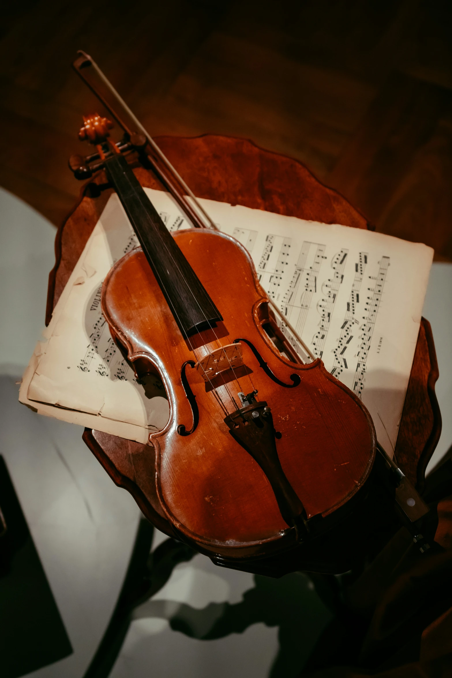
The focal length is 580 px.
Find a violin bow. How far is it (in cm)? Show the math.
Location: (159, 163)
Endpoints: (78, 52), (311, 361)
Span in the image = √((311 - 78)² + (361 - 52)²) = 387 px
Actual span ≈ 45.0 cm
Depth = focal length × actual span / span in the image = 580 × 45.0 / 387 = 67.4 cm
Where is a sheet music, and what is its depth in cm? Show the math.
Location: (295, 274)
Endpoints: (37, 348), (423, 291)
Span in the image = √((423 - 37)² + (348 - 291)²) = 390 px
Actual span ≈ 41.1 cm
Depth = focal length × actual span / span in the image = 580 × 41.1 / 390 = 61.1 cm
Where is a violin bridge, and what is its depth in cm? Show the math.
Location: (220, 361)
Endpoints: (199, 372), (241, 349)
Span in the image = √((241 - 199)² + (372 - 349)²) = 48 px
Actual span ≈ 4.2 cm
Depth = focal length × actual span / span in the image = 580 × 4.2 / 48 = 50.8 cm
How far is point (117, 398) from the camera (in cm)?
57.0
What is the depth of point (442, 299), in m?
0.817
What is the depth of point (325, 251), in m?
0.633
